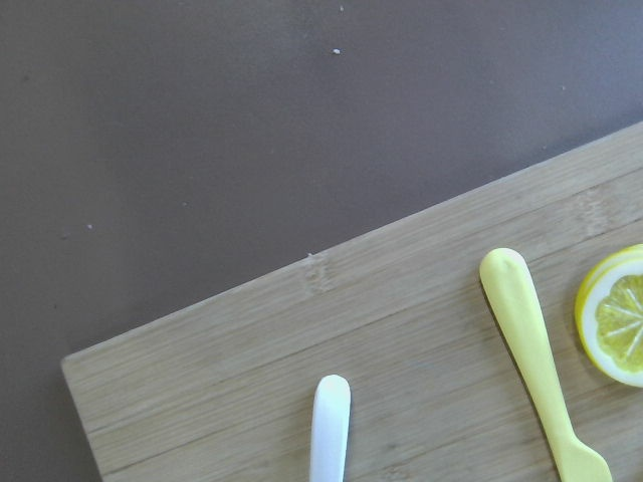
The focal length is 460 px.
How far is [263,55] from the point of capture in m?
0.25

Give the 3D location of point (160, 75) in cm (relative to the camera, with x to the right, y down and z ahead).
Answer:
(-9.0, -9.1, 25.8)

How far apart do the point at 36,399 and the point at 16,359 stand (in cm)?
2.5

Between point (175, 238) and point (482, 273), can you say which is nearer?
point (482, 273)

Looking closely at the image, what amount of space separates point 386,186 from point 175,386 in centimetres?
14.9

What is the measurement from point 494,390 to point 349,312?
7.8 centimetres

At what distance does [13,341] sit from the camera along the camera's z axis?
261mm

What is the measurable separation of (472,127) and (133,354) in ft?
0.69

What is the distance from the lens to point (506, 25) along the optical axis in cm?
24.3

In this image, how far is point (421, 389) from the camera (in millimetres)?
225

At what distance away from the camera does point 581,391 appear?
0.713ft

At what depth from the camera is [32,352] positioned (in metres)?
0.26

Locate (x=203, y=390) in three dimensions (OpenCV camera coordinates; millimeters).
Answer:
(-60, 76, 234)

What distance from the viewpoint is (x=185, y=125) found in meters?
0.26

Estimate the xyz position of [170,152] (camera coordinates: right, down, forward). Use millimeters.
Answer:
(-84, -48, 257)

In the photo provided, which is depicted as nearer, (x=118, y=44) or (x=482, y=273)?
(x=482, y=273)

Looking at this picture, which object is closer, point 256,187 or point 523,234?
point 523,234

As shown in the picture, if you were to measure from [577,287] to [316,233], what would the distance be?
0.424ft

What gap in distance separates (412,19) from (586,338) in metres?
0.18

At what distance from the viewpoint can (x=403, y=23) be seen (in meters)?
0.25

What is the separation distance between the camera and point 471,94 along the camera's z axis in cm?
24.3
